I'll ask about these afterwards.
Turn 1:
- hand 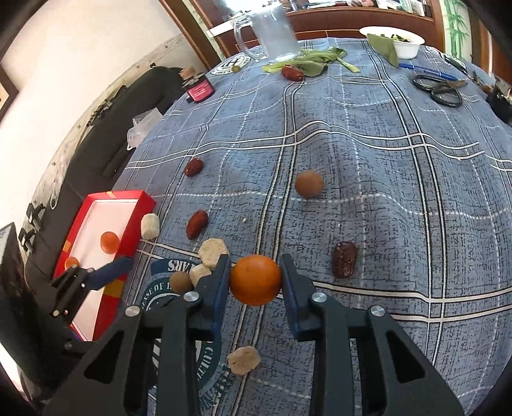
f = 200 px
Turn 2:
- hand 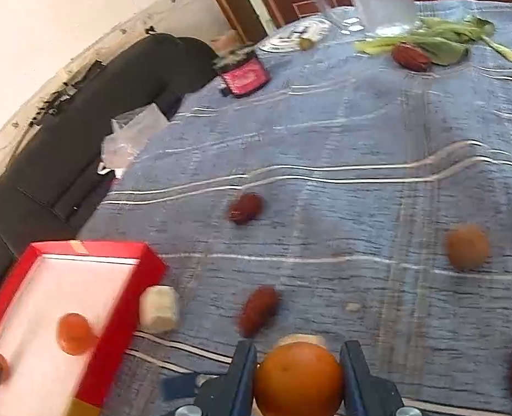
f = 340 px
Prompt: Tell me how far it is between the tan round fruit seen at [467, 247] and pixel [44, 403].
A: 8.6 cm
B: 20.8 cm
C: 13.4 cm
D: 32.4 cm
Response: D

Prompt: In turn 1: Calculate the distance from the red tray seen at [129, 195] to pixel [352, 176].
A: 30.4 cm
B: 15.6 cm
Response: A

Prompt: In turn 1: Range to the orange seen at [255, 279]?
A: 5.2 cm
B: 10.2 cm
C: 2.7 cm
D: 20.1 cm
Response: B

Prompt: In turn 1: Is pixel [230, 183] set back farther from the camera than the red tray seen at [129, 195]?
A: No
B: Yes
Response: A

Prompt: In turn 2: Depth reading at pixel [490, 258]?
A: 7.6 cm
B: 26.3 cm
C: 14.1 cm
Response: C

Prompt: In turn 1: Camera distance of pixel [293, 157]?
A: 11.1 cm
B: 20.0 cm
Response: B

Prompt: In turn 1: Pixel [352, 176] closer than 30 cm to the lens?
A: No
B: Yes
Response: B

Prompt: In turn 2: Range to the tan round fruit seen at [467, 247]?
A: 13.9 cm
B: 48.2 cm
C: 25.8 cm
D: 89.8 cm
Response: A

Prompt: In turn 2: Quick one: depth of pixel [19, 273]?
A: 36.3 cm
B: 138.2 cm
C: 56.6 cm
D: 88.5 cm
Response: A

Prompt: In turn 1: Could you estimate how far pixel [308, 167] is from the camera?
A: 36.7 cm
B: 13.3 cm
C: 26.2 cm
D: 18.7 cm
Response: D

